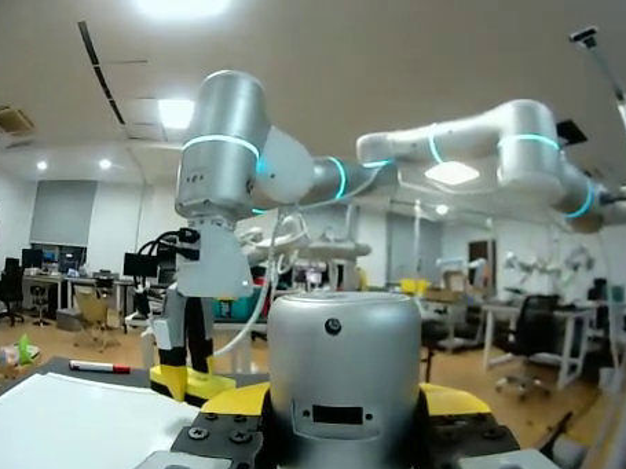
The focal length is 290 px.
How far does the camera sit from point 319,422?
69 millimetres

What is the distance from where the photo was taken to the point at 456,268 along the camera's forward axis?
3.89m

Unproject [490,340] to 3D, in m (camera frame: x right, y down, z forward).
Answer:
(1.939, 1.148, 2.625)

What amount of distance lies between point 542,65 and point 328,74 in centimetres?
175.8

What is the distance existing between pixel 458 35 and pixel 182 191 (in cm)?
209.6

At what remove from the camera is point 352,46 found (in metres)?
1.83

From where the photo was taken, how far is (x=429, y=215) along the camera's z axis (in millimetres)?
4704

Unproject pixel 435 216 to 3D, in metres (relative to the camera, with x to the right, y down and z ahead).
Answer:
(2.094, -0.339, 4.716)

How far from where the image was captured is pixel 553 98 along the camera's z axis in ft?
5.55

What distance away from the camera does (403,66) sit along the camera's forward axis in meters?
1.96

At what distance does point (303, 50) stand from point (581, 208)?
6.997 feet

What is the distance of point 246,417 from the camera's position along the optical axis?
7.6 centimetres

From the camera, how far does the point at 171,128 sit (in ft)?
10.23

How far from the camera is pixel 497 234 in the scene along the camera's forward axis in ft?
15.31

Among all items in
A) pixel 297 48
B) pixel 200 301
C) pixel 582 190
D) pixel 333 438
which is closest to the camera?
pixel 333 438

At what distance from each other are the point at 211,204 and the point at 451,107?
108.82 inches

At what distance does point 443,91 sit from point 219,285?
2592mm

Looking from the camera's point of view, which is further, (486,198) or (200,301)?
(486,198)

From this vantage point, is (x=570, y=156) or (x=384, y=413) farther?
(x=570, y=156)

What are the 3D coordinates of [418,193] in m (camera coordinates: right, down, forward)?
(1.733, -0.710, 4.582)

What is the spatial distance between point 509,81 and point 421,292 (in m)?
3.45

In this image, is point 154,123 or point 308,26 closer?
point 308,26

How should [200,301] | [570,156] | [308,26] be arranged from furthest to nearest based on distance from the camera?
1. [570,156]
2. [308,26]
3. [200,301]
